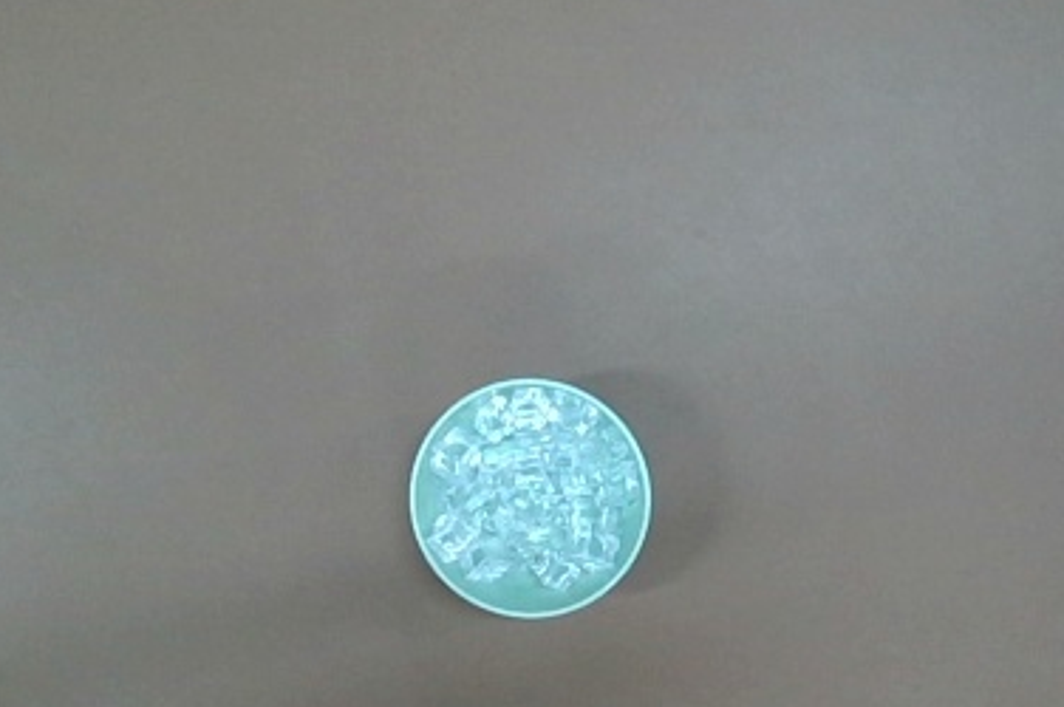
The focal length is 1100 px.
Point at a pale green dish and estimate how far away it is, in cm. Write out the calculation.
Pixel: (522, 598)
Endpoints: (411, 499), (652, 499)
Size in pixels = 652 - 411 = 241 px
Physical size ≈ 13.5 cm
Depth = focal length * physical size / size in pixels = 1100 * 13.5 / 241 = 61.6 cm
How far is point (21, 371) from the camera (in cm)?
65.6
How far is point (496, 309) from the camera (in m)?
0.655
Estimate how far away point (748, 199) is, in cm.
65.2
